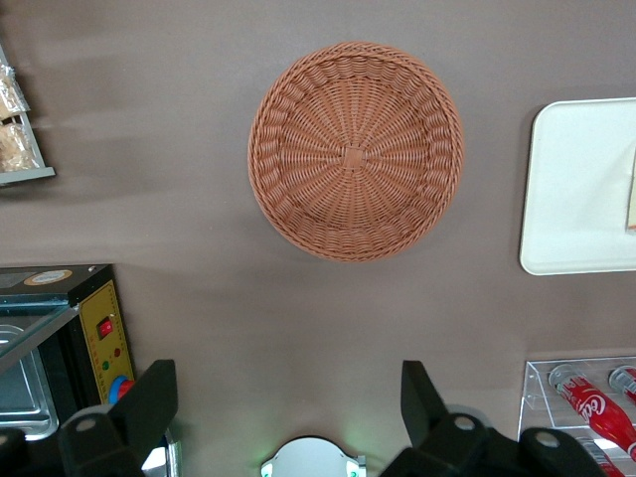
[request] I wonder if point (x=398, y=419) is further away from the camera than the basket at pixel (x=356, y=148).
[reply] Yes.
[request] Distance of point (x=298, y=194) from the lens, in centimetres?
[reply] 58.2 cm.
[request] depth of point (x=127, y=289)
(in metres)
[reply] 0.644 m.
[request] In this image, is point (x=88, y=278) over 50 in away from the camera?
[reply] No.
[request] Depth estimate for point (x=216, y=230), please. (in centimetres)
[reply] 61.3 cm.
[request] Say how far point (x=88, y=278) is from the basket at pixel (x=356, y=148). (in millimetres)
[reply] 437 mm.
